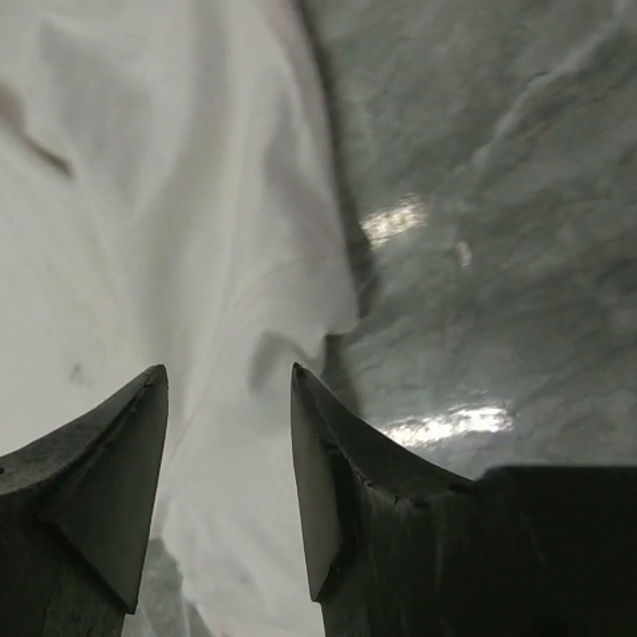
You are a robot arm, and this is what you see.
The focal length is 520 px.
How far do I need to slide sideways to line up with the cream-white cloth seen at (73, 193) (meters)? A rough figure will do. left 0.09
